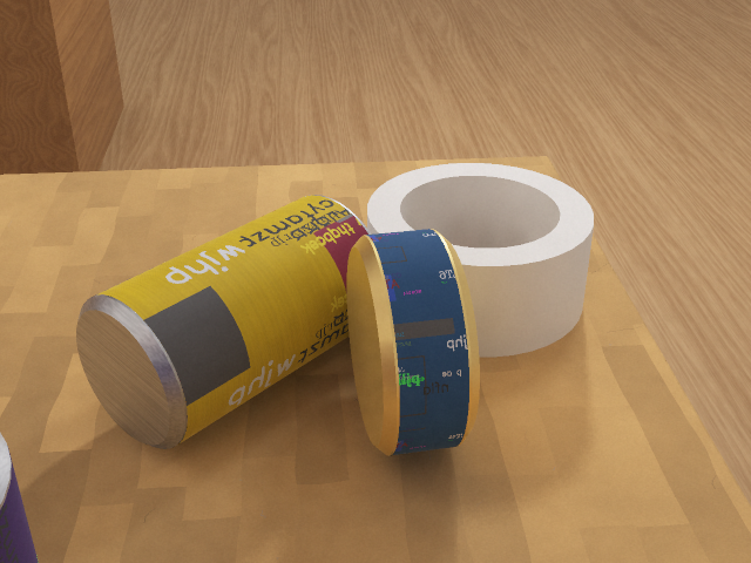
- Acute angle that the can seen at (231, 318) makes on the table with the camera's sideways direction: 49°
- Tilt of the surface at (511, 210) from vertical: 0°
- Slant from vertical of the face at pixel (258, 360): 3°
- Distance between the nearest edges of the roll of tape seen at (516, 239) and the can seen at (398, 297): 0.012 metres
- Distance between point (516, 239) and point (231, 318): 0.189 metres
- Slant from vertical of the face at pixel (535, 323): 0°
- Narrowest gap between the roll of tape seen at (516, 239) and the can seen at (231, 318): 0.007 metres
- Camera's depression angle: 31°
